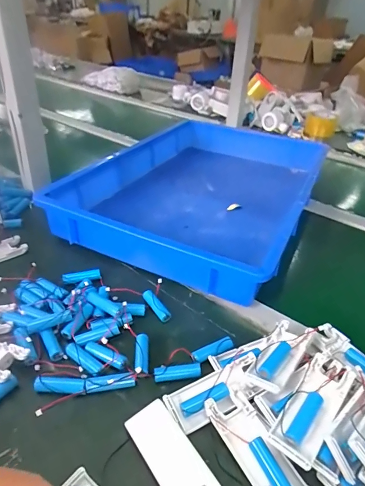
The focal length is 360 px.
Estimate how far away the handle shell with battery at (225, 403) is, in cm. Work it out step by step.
Opposite edges: (164, 403), (255, 359)
Real size ≈ 10.0 cm
Size in pixels = √((255 − 164)² + (403 − 359)²) = 101 px
Distance = focal length × real size / size in pixels = 360 × 10.0 / 101 = 35.6 cm
